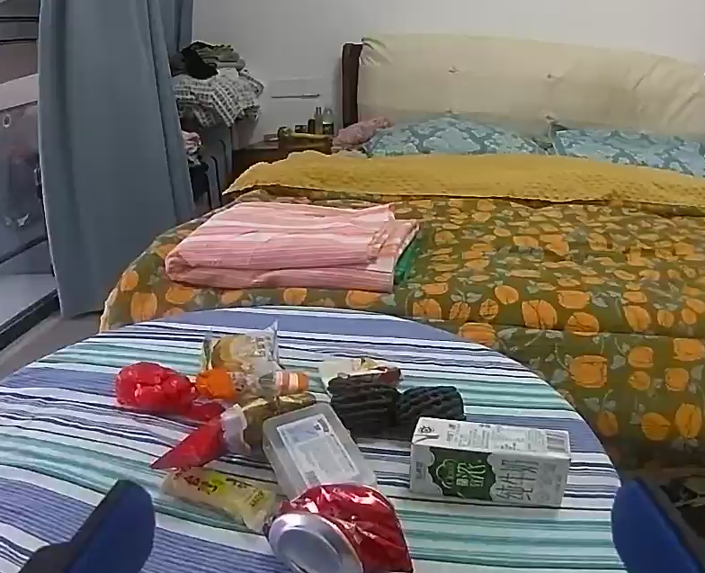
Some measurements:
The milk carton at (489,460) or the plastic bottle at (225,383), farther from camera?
the plastic bottle
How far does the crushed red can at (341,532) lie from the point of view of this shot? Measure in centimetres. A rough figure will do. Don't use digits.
thirty centimetres
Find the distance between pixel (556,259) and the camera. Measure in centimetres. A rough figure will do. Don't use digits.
eighty-nine centimetres
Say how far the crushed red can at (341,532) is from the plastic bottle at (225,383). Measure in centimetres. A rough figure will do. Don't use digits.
twenty-one centimetres
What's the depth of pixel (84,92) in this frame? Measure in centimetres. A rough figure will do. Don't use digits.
one hundred seventy-two centimetres
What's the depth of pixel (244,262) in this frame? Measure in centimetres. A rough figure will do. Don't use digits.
eighty centimetres
